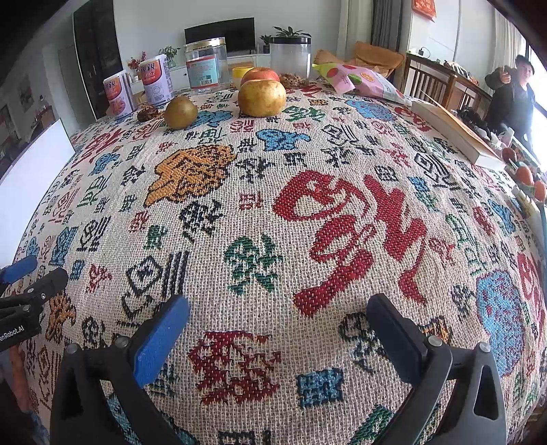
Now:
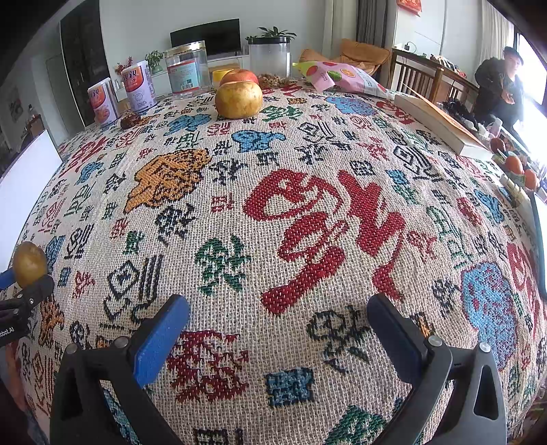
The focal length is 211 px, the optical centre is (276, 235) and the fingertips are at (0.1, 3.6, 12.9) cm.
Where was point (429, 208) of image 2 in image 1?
[448, 216]
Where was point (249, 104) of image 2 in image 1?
[273, 102]
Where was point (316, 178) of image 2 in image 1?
[343, 181]
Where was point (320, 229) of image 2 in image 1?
[350, 232]
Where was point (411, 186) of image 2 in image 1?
[431, 194]
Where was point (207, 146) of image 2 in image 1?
[231, 142]
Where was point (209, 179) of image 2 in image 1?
[236, 176]
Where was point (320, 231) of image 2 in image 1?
[349, 234]
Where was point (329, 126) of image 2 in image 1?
[352, 129]
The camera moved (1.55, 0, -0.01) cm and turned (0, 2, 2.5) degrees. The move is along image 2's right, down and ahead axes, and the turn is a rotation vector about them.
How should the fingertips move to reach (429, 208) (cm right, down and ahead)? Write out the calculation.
In image 1: (448, 216)
Lens distortion: too large to triangulate
Depth by eye ≈ 15.1 cm
Right of the camera ≈ 13.6 cm
Down from the camera ≈ -2.4 cm
Offset = (right, down, depth) - fingertips = (13.6, -2.4, 15.1) - (0.1, 3.6, 12.9) = (13.5, -6.0, 2.2) cm
Would closing now pinch that exact spot? no
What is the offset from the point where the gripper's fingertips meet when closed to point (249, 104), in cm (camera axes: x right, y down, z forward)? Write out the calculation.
In image 1: (273, 102)
Lens distortion: too large to triangulate
Depth by eye ≈ 22.7 cm
Right of the camera ≈ -3.4 cm
Down from the camera ≈ -16.5 cm
Offset = (right, down, depth) - fingertips = (-3.4, -16.5, 22.7) - (0.1, 3.6, 12.9) = (-3.5, -20.1, 9.8) cm
Would closing now pinch that exact spot? no
